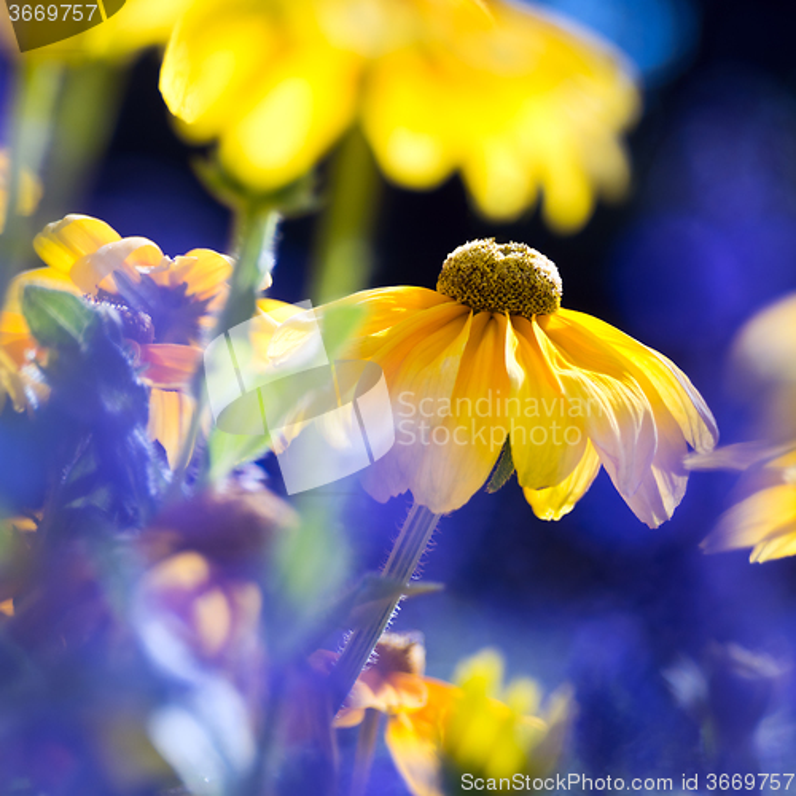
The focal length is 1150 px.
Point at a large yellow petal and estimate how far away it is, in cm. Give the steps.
Position in the image: (419, 400)
Endpoints: (405, 491), (432, 308)
Span in pixels = sqrt((432 - 405)^2 + (491 - 308)^2) = 185 px
Real span ≈ 3.0 cm
Distance = focal length * real span / span in pixels = 1150 * 3.0 / 185 = 18.6 cm
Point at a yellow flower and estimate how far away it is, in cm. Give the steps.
Position in the image: (524, 390)
Endpoints: (320, 311), (709, 448)
Span in pixels = sqrt((709 - 320)^2 + (448 - 311)^2) = 412 px
Real span ≈ 6.9 cm
Distance = focal length * real span / span in pixels = 1150 * 6.9 / 412 = 19.3 cm
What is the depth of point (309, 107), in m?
0.149
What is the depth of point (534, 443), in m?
0.179
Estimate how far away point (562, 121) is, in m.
0.168
